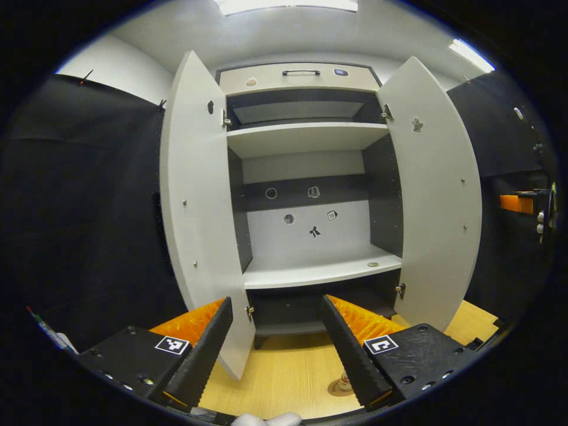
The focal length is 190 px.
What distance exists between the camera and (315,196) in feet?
2.24

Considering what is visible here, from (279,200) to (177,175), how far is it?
0.49 metres

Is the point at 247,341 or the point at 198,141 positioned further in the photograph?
the point at 247,341

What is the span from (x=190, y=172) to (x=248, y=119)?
506 millimetres

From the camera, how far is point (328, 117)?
2.151 feet

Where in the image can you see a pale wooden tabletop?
(284,378)

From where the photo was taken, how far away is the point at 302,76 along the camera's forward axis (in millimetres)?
417

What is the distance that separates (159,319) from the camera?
680 millimetres

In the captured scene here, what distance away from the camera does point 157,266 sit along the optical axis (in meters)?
0.78

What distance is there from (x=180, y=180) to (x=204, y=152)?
11.1 cm

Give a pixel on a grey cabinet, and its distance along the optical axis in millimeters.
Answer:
(308,196), 683 millimeters

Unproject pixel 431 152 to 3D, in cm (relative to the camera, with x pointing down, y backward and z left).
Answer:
(-14.9, -29.6, -31.8)

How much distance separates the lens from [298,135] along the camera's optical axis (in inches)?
19.54

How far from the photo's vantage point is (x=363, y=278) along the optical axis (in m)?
0.68

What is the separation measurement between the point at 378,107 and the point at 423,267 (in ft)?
1.73

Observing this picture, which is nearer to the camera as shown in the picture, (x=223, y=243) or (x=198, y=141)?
(x=198, y=141)

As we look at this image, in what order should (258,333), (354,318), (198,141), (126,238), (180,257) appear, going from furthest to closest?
(126,238) > (258,333) > (198,141) > (180,257) > (354,318)

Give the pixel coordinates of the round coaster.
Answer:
(337, 389)

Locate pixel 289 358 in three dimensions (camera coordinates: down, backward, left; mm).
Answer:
(527, -431, -22)

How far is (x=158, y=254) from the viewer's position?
0.80 meters
